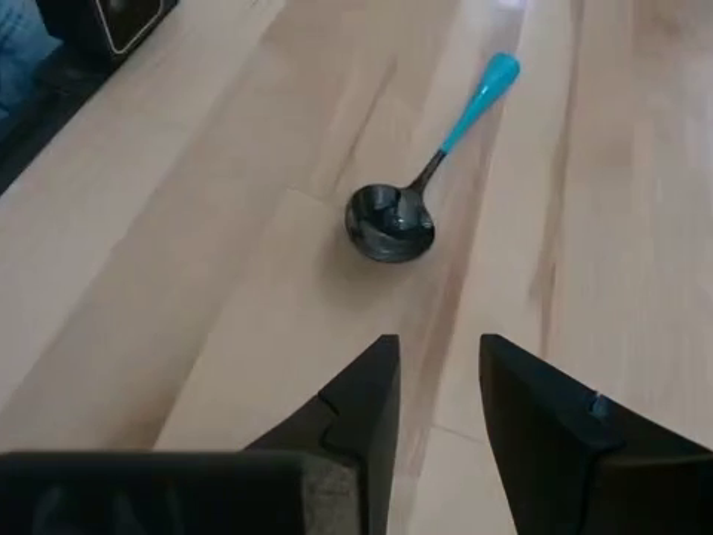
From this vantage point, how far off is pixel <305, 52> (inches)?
10.3in
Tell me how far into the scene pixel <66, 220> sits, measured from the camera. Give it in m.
0.191m
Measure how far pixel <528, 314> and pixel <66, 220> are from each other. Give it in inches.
7.9in
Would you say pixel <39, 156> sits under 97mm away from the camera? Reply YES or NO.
NO
